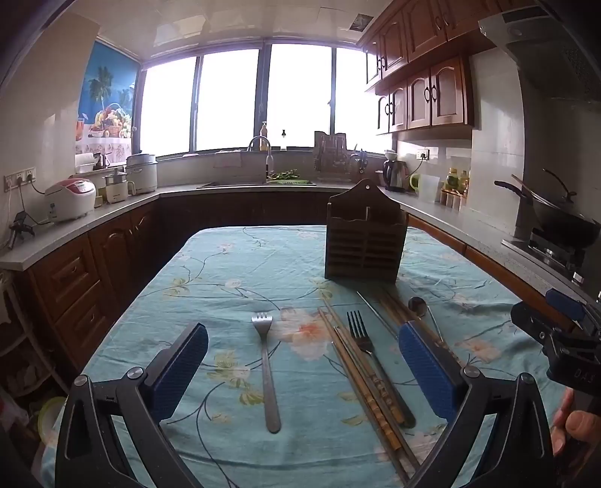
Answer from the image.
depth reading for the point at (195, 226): 1.41 metres
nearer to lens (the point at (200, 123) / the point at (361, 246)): The point at (361, 246)
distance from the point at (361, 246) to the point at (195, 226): 1.29 metres
